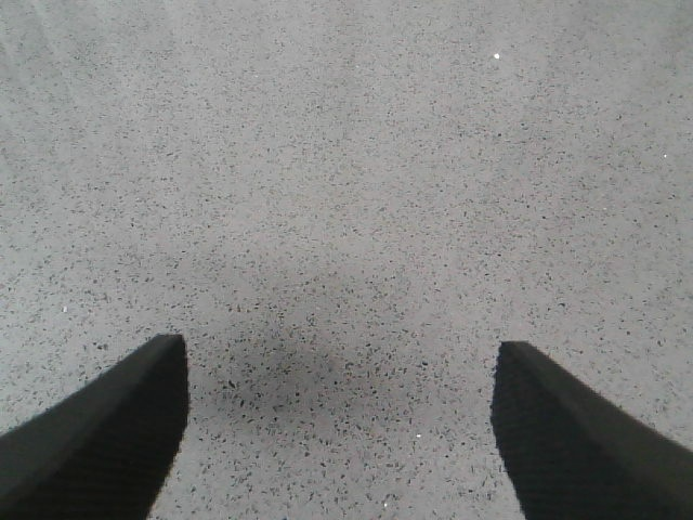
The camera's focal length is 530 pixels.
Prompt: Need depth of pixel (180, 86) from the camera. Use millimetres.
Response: 465 millimetres.

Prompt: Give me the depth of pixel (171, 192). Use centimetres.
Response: 40.0 centimetres.

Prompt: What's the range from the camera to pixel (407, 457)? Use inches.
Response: 11.9 inches.

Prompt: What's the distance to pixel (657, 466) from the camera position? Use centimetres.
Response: 7.4 centimetres.

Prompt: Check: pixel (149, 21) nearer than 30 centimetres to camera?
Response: No.

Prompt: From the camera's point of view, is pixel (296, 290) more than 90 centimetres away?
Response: No.

